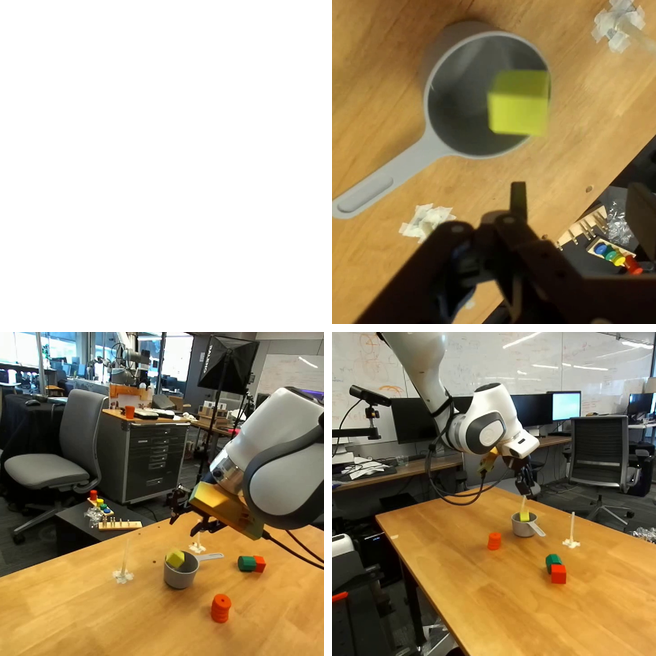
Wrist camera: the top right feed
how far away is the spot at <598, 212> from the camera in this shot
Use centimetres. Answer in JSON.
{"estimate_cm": 80.4}
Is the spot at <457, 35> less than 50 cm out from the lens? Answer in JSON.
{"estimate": true}
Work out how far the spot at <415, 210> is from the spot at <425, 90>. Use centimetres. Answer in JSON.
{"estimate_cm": 15.0}
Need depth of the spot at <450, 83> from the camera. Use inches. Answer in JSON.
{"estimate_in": 9.9}
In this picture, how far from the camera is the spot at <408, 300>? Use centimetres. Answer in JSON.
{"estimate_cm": 8.6}
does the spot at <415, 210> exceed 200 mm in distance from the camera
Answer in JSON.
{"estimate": true}
